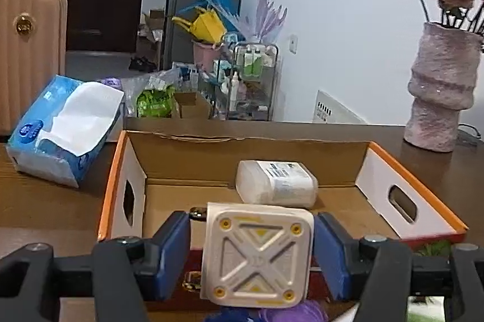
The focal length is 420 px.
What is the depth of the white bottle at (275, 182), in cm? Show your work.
True span ≈ 10.0 cm
Opposite edges: (235, 179), (318, 187)
Span in pixels = √((318 - 235)² + (187 - 179)²) = 83 px
Depth = focal length · true span / span in pixels = 420 · 10.0 / 83 = 50.6 cm
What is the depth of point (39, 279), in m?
0.076
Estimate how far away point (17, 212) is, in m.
0.403
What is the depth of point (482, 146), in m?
0.826
